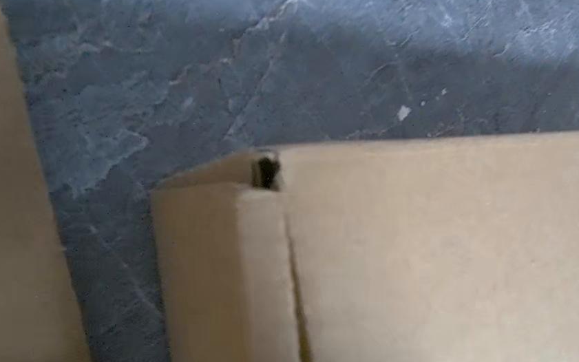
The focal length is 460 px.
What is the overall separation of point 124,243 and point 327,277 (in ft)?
0.18

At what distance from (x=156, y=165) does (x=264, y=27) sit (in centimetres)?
4.9

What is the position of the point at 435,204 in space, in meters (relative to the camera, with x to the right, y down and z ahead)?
(0.033, 0.005, 0.100)

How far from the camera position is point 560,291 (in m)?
0.12

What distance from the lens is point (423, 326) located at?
0.306ft

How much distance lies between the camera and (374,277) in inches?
3.46

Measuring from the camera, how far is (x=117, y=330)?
111 mm

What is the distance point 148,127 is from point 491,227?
0.283 ft

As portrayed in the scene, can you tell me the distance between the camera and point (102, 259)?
110mm

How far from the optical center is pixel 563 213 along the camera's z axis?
13.0 cm

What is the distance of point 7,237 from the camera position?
0.327 feet

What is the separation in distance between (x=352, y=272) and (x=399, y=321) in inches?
0.61

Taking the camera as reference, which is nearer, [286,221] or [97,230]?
[286,221]

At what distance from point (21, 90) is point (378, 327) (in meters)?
0.08

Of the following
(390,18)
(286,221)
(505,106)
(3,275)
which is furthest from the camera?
(505,106)

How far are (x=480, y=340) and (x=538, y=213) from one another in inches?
1.64

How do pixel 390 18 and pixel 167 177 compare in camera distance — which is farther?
pixel 390 18

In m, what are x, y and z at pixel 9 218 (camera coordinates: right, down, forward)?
(-0.056, 0.008, 0.100)

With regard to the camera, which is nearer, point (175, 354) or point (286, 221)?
point (286, 221)

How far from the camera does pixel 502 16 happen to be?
8.20 inches

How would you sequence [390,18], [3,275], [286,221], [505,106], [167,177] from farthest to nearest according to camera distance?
[505,106]
[390,18]
[167,177]
[3,275]
[286,221]

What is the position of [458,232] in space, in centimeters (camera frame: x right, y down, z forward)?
(3.9, 1.1, 10.2)

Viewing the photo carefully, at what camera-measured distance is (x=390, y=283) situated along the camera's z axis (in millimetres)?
90
